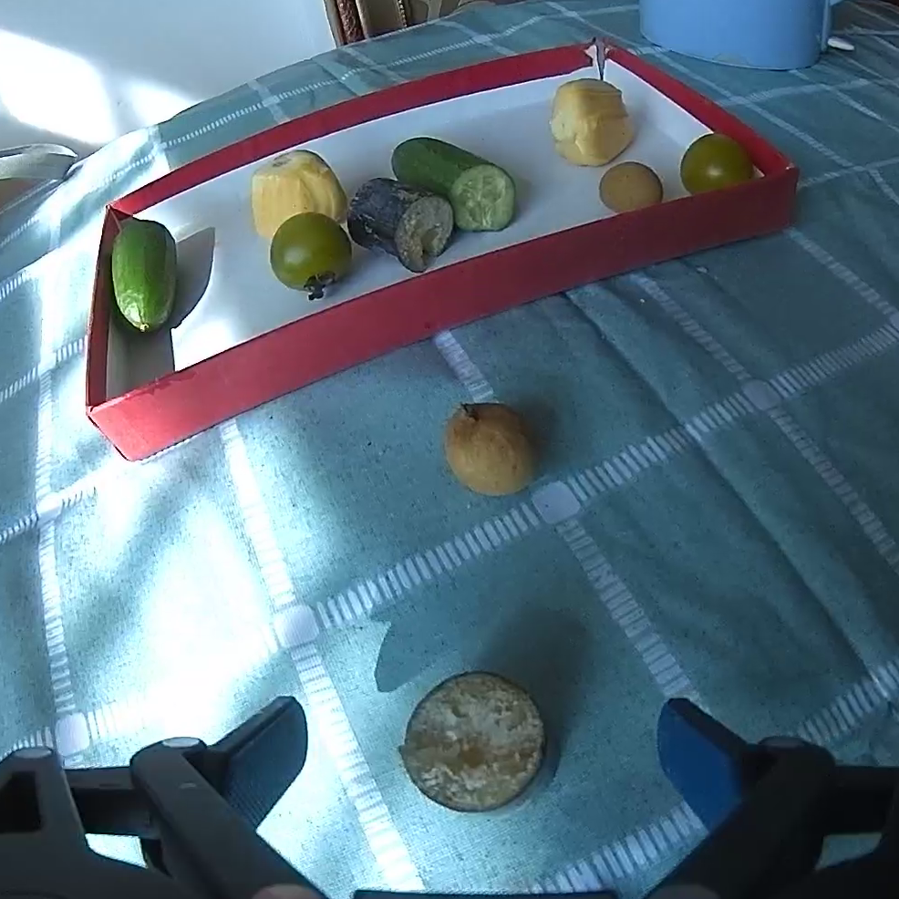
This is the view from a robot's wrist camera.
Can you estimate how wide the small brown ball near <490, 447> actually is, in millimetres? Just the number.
27
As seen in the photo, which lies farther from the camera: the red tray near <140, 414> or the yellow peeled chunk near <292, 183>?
yellow peeled chunk
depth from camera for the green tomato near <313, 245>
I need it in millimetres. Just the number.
257
